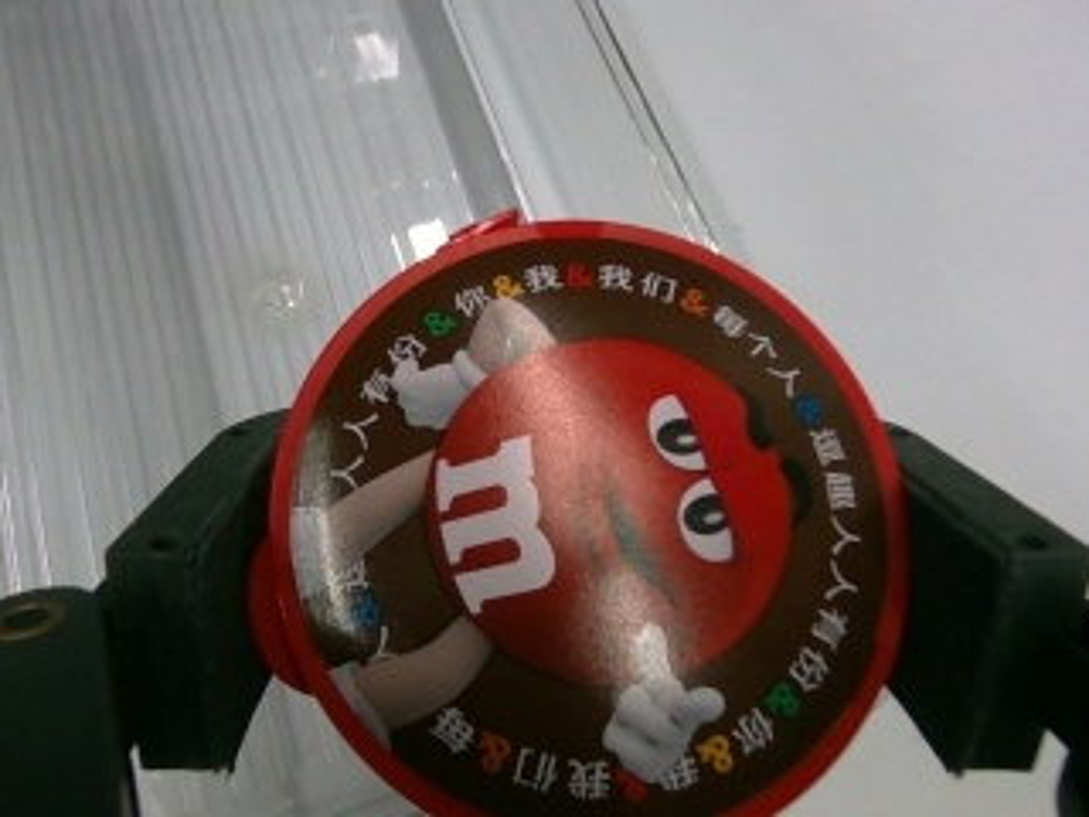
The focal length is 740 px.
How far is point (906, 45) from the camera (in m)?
0.250
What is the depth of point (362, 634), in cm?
7.5
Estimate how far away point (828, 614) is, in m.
0.077
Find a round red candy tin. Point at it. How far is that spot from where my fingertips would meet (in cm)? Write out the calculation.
Where the fingertips would meet: at (553, 464), depth ~ 11.2 cm
Round red candy tin: at (590, 566), depth ~ 7.7 cm
Ahead = object depth - fingertip depth = 7.7 - 11.2 = -3.5 cm
Right of the fingertips ~ 0.1 cm
Down from the fingertips ~ 0.8 cm
Straight-line distance = sqrt(ahead**2 + right**2 + down**2) = sqrt((-3.5)**2 + 0.1**2 + 0.8**2) = 3.6 cm
